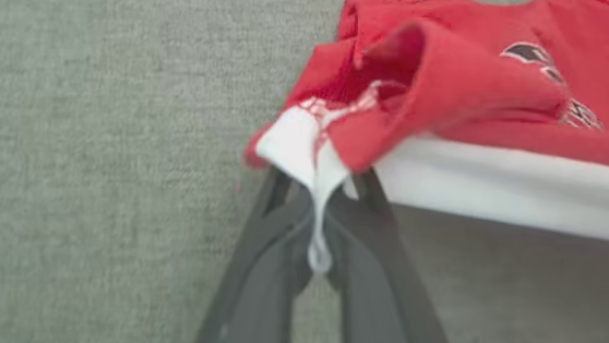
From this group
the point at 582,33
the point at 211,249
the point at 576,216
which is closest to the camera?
the point at 576,216

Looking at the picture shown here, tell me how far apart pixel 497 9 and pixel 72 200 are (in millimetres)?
173

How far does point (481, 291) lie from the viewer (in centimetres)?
15.4

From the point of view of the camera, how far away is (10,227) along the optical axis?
0.440 feet

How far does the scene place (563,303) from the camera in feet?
0.518

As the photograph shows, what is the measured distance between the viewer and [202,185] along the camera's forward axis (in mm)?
150

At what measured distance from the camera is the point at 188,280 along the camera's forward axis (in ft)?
0.452

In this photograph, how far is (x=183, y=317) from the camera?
13.3cm

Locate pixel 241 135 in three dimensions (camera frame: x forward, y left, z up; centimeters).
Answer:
(15.9, 1.9, 1.1)

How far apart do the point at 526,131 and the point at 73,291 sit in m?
0.112

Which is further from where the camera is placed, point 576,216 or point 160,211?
point 160,211

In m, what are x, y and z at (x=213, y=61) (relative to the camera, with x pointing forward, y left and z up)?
(0.171, 0.029, 0.036)

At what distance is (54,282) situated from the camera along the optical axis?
0.131 m

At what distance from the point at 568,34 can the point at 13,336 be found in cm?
22.0

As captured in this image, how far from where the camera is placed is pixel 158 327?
5.18 inches

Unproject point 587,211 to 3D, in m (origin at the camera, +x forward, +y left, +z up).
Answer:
(0.118, -0.063, -0.009)

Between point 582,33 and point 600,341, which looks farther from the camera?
point 582,33

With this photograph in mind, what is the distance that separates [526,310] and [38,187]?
138 millimetres

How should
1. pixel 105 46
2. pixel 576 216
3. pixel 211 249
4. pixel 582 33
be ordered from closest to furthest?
1. pixel 576 216
2. pixel 211 249
3. pixel 105 46
4. pixel 582 33

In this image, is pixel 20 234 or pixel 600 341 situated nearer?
pixel 20 234

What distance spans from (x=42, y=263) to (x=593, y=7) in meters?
0.234

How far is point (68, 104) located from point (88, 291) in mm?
55

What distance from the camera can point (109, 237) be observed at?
138 millimetres
